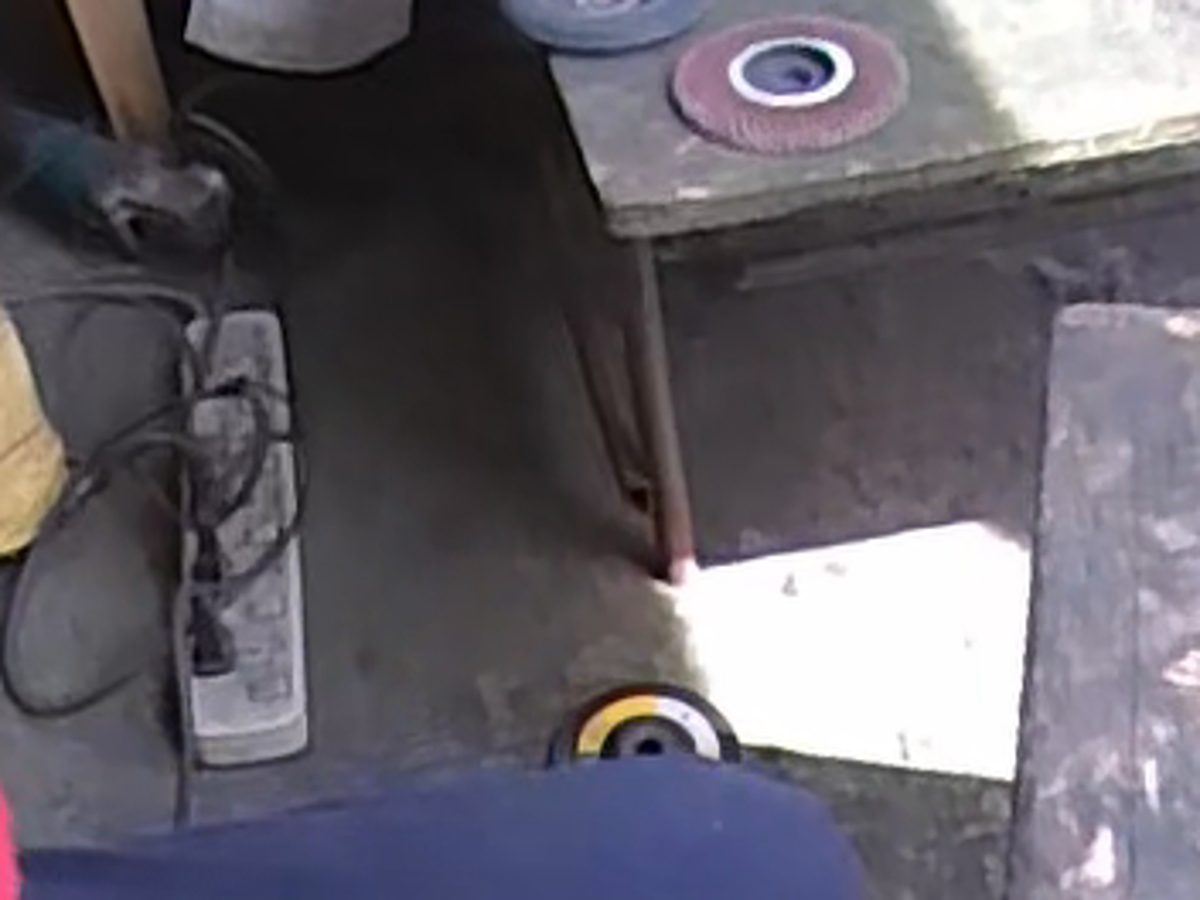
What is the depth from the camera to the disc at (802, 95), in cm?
81.3
